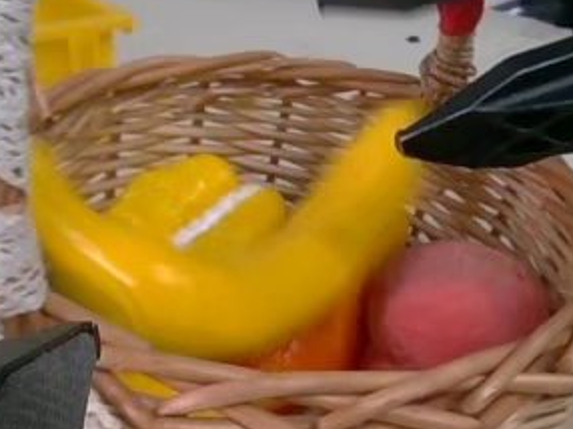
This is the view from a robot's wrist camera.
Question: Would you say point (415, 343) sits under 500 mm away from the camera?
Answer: Yes.

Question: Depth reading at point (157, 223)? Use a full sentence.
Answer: Point (157, 223) sits 284 mm from the camera.

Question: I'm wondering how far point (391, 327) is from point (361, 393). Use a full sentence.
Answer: The Euclidean distance from point (361, 393) to point (391, 327) measures 93 mm.

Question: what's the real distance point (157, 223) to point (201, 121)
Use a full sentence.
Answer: The segment joining point (157, 223) and point (201, 121) has a length of 59 mm.

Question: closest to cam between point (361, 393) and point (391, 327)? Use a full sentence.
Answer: Point (361, 393) and point (391, 327) differ in depth, and the closer of them is point (361, 393).

